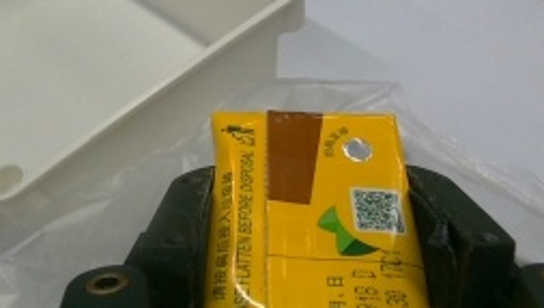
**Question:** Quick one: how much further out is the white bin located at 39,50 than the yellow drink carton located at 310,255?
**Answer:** About 0.285 meters

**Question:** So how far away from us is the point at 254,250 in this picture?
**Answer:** About 0.086 meters

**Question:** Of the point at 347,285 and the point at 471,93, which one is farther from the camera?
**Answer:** The point at 471,93

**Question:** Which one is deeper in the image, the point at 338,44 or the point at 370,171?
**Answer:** The point at 338,44

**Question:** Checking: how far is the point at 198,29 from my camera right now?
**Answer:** About 0.357 meters

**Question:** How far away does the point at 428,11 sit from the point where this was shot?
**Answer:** About 0.366 meters

